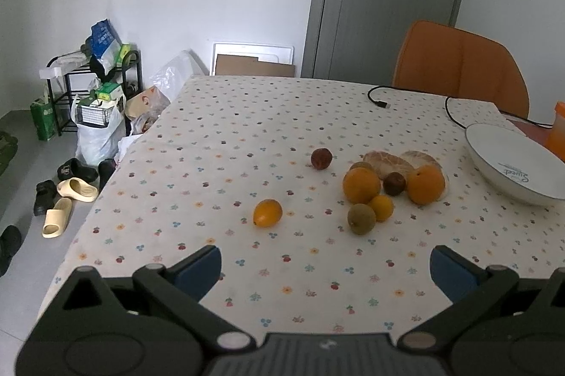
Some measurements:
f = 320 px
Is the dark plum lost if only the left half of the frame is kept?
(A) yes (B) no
(A) yes
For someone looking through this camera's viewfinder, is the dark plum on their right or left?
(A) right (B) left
(A) right
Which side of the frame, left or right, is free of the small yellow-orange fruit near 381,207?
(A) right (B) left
(B) left
